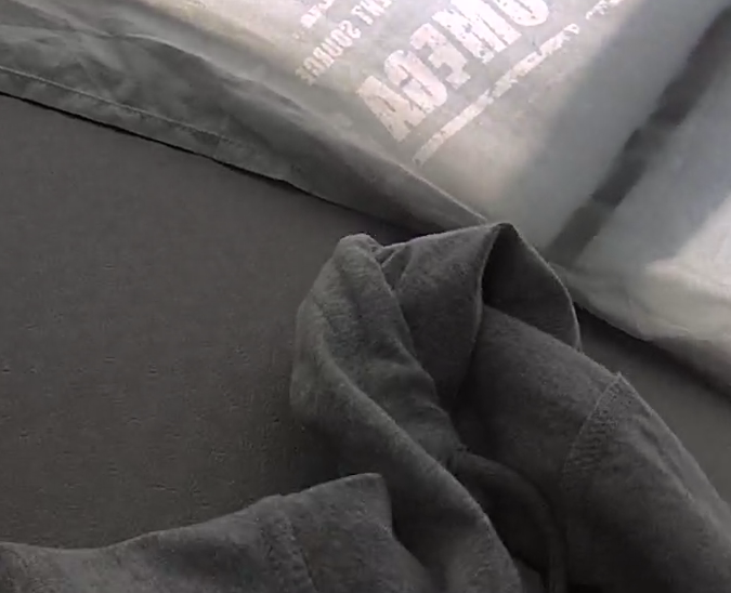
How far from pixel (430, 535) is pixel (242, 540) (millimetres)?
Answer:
49
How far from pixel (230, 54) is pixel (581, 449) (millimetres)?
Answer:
232
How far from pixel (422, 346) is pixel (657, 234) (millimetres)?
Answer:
177
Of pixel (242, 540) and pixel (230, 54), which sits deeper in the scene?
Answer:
pixel (230, 54)
